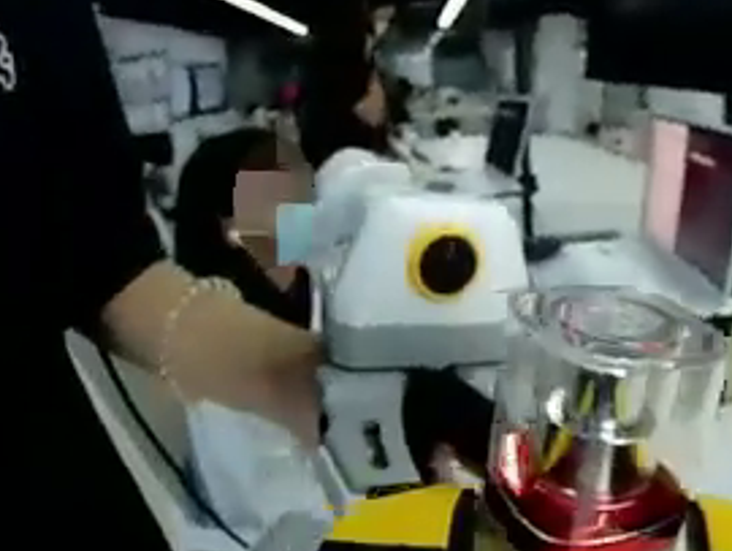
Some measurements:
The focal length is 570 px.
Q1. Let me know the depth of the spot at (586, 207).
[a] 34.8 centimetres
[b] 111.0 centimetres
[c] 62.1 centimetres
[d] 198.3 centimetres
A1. [d]

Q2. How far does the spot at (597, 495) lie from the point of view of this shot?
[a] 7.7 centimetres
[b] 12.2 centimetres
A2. [a]

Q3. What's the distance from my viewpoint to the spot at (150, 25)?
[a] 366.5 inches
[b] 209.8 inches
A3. [b]

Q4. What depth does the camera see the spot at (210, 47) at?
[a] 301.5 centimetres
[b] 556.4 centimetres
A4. [b]

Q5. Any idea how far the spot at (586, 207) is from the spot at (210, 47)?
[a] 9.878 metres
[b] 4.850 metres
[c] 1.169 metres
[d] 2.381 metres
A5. [b]

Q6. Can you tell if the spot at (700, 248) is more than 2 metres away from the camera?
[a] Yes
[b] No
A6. [b]

